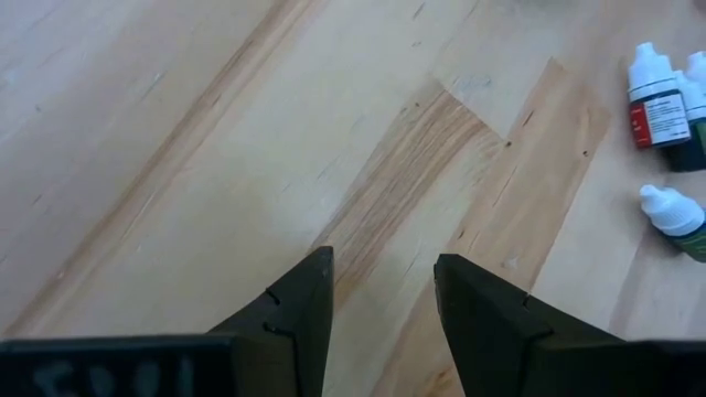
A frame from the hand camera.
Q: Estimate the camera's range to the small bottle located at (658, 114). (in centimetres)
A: 16
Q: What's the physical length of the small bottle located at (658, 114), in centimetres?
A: 5
